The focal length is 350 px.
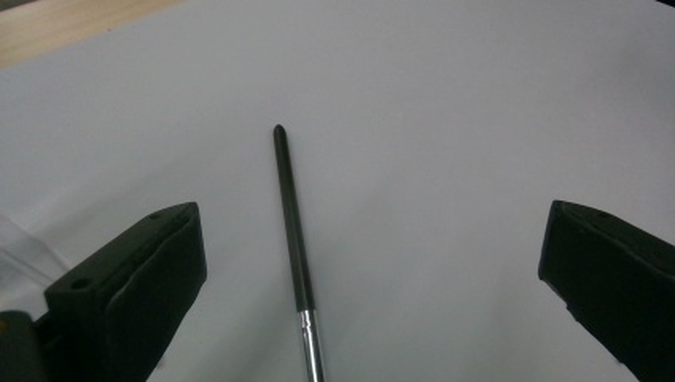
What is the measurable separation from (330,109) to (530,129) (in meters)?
0.13

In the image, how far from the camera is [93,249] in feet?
0.47

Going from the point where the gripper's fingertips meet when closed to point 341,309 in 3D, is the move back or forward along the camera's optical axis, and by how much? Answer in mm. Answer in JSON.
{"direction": "forward", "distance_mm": 29}

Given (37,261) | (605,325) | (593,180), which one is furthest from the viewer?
(593,180)

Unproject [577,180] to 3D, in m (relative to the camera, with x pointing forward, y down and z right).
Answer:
(0.199, -0.006, 0.139)

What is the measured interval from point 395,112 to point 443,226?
81 mm

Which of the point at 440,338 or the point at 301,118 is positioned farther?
the point at 301,118

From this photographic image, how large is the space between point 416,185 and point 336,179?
1.67 inches

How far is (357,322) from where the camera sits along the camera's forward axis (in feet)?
0.46

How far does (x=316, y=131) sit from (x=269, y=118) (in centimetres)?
2.7

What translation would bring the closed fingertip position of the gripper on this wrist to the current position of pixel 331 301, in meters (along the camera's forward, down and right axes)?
(0.030, 0.039, -0.012)

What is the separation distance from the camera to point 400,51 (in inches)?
9.85

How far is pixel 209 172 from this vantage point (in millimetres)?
172

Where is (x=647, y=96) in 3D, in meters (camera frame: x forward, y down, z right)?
(0.252, -0.070, 0.227)

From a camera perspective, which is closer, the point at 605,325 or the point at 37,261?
the point at 605,325

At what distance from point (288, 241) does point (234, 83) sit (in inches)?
4.39

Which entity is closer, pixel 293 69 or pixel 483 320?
pixel 483 320

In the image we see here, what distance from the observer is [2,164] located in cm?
15.9

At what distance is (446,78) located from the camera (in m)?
0.24

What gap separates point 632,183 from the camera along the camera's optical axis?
0.663 feet

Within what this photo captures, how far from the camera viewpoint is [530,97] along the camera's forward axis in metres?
0.24

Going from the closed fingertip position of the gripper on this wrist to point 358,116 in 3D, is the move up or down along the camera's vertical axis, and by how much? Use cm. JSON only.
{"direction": "up", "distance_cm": 5.2}

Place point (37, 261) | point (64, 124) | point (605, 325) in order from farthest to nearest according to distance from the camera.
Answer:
point (64, 124) → point (37, 261) → point (605, 325)

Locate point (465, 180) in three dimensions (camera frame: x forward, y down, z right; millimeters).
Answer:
(189, -6, 70)

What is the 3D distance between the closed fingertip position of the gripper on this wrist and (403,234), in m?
0.06

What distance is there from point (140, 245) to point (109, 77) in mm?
182

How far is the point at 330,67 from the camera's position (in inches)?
9.08
